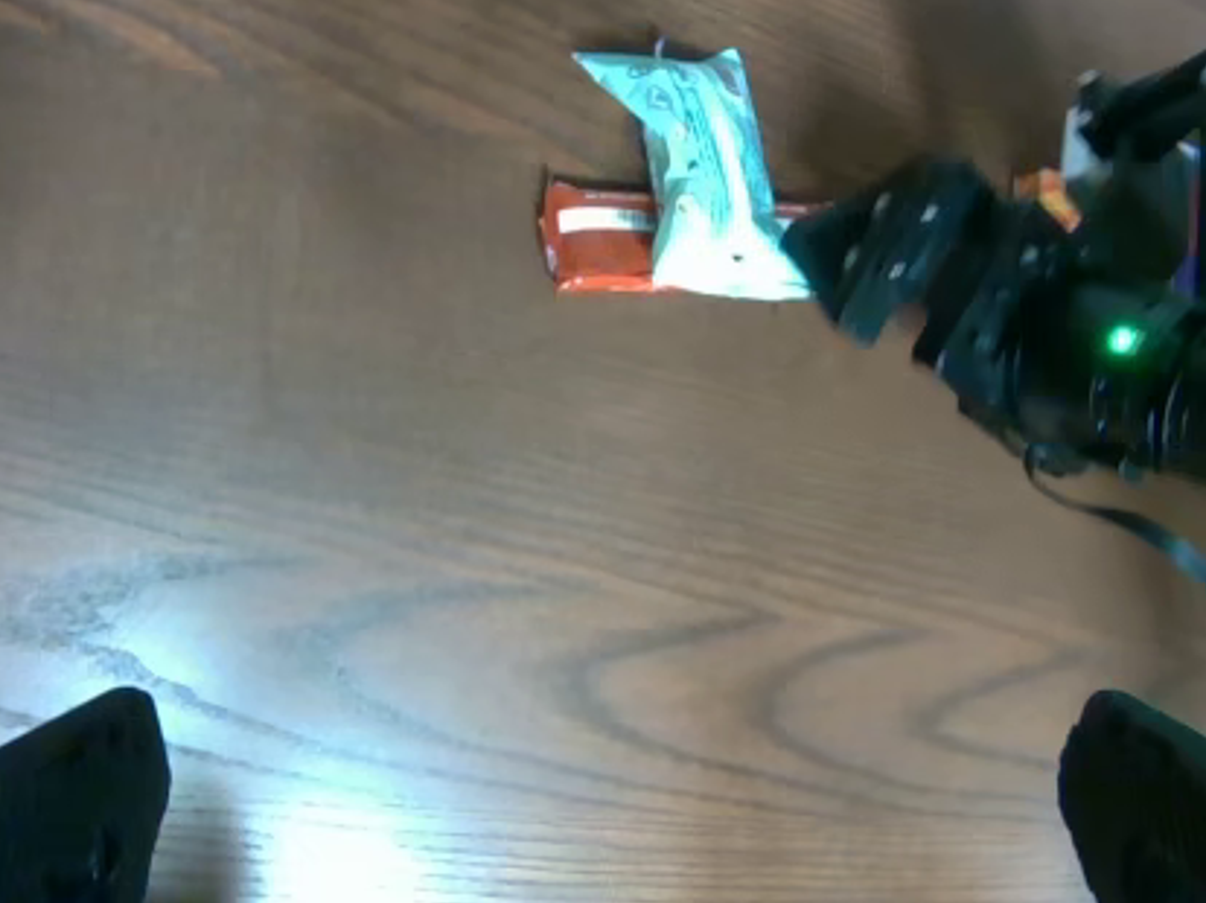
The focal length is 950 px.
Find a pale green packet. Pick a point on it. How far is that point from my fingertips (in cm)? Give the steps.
Where the fingertips would meet: pixel (597, 745), depth ≈ 9.5 cm
Pale green packet: pixel (720, 257), depth ≈ 37.6 cm
Forward = object depth - fingertip depth = 37.6 - 9.5 = 28.1 cm
Right of the fingertips ≈ 4.6 cm
Down from the fingertips ≈ -9.4 cm
Total distance = √(forward² + right² + down²) = √(28.1² + 4.6² + (-9.4)²) = 30.0 cm
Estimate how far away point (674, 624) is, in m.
0.436
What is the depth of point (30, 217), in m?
0.351
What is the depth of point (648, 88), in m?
0.385
